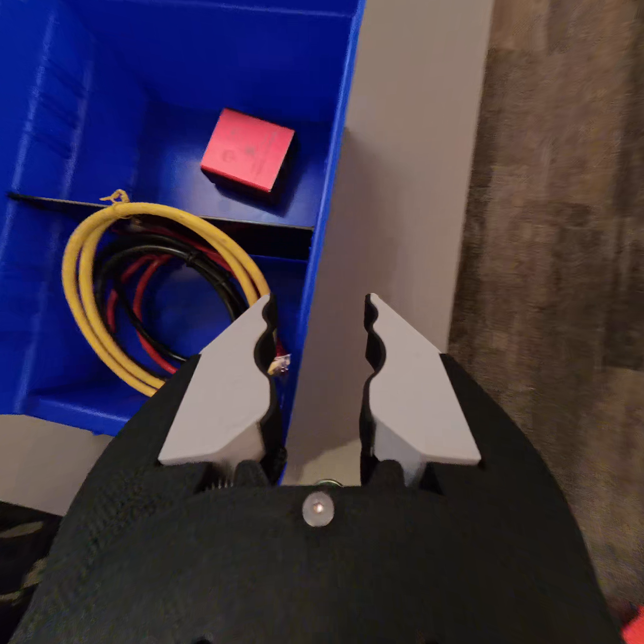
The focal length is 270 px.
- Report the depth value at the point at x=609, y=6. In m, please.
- 0.882m.
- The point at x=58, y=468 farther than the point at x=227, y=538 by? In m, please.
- 0.200m.
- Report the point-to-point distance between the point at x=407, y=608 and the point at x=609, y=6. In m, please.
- 1.648m.
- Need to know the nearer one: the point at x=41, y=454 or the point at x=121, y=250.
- The point at x=121, y=250.
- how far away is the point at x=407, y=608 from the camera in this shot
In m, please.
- 0.039m.
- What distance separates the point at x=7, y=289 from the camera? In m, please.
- 0.179m.
